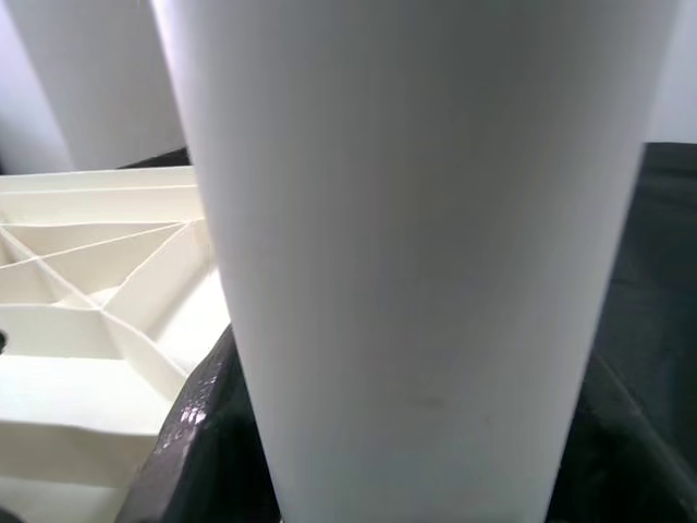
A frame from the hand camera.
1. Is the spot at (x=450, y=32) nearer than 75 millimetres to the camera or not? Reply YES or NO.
YES.
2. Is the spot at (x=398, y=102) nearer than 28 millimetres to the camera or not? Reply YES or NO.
NO.
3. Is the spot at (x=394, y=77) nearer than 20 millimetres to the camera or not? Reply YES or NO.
NO.
